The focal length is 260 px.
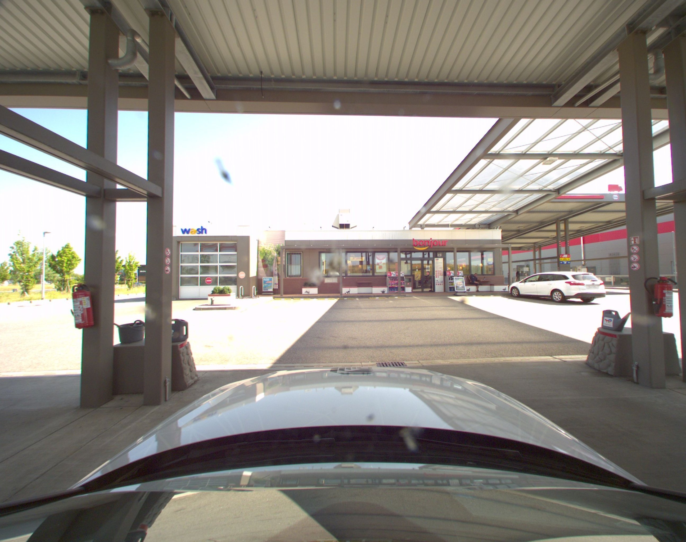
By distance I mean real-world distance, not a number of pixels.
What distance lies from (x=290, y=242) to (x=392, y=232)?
23.4ft

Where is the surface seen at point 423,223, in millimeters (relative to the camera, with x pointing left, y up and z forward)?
(-5286, 3174, 17885)

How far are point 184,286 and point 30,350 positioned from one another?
10.9 metres

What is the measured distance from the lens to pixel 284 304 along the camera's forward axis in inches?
503

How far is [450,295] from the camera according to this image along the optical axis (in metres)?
16.0

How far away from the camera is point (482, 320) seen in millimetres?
8081

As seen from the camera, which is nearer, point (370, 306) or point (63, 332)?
point (63, 332)

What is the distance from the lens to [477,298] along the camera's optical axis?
45.7ft

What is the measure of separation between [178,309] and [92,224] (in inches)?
376

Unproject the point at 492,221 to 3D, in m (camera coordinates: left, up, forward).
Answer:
(-10.16, 3.29, 17.95)

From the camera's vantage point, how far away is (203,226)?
15.5 meters

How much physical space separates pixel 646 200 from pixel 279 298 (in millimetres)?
14344

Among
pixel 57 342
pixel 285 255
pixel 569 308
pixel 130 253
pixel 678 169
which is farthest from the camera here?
pixel 130 253

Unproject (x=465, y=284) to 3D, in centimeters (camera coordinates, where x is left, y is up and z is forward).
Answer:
(-738, -93, 1611)

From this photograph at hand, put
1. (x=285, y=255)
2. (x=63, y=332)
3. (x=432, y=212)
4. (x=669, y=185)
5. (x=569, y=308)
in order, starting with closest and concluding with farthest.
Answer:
(x=669, y=185)
(x=63, y=332)
(x=569, y=308)
(x=432, y=212)
(x=285, y=255)

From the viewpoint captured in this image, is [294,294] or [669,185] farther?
[294,294]

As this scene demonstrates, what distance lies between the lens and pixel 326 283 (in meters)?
17.6

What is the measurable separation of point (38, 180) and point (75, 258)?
35587 mm

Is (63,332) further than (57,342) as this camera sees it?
Yes

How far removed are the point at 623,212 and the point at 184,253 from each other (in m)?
18.5

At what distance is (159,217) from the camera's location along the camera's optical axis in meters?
3.15

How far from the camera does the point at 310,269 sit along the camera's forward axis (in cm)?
1765

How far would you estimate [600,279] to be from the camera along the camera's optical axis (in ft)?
38.7
